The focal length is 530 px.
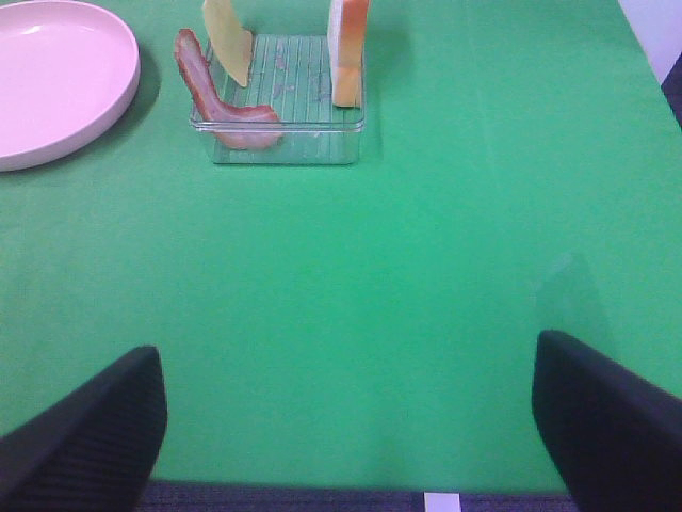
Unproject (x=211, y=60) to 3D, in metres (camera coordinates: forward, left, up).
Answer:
(0.460, 0.111, 0.152)

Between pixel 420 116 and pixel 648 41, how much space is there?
25.6cm

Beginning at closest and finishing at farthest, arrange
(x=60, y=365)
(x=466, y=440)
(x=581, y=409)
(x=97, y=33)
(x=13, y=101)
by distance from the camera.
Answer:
(x=581, y=409), (x=466, y=440), (x=60, y=365), (x=13, y=101), (x=97, y=33)

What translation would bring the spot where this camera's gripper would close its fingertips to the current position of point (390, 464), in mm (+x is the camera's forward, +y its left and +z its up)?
(188, -28, -99)

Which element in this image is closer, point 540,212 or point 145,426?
point 145,426

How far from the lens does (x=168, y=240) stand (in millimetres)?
395

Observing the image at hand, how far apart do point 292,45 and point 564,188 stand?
28.7cm

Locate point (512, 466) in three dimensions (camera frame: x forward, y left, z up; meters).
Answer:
(0.308, -0.098, -0.131)

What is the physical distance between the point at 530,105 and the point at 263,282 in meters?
0.286

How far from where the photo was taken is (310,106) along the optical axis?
47.6 centimetres

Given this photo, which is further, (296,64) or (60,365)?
(296,64)

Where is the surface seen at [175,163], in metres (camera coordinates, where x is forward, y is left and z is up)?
(0.438, 0.136, 0.060)

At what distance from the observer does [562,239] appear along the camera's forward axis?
0.396m

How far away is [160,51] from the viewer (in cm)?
51.6

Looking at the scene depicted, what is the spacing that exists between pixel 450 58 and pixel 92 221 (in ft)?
1.148

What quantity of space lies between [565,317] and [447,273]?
8.2 centimetres

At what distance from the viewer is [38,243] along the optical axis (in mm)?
393

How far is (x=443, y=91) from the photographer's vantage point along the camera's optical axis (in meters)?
0.487

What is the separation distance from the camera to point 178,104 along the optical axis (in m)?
0.477

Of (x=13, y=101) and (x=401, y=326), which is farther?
(x=13, y=101)

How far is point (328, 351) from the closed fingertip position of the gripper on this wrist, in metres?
0.230

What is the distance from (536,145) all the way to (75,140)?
1.230 feet

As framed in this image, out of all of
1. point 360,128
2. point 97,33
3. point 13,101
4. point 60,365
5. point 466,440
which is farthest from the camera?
point 97,33

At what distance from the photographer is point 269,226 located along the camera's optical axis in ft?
1.319

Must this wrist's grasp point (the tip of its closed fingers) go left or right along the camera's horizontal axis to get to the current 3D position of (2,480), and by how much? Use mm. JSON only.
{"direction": "left", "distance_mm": 45}

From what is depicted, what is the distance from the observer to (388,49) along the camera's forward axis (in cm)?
52.0

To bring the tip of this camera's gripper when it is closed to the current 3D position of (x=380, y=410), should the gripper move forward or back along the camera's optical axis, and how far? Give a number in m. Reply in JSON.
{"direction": "forward", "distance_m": 0.205}
